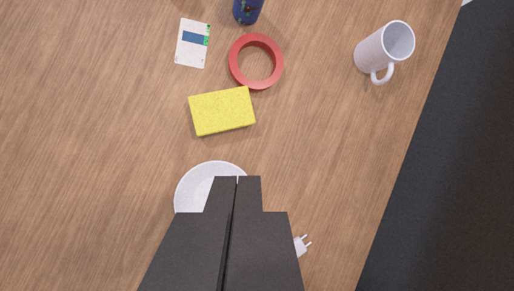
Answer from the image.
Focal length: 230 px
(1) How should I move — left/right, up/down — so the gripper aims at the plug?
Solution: 10.3 cm right, 27.3 cm down
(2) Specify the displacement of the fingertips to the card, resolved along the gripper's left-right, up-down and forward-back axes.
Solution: 10.4 cm left, 10.4 cm up, 34.1 cm forward
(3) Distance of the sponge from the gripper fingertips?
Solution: 27.2 cm
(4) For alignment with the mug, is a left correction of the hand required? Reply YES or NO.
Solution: NO
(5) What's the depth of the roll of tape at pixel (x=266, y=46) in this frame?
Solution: 43.9 cm
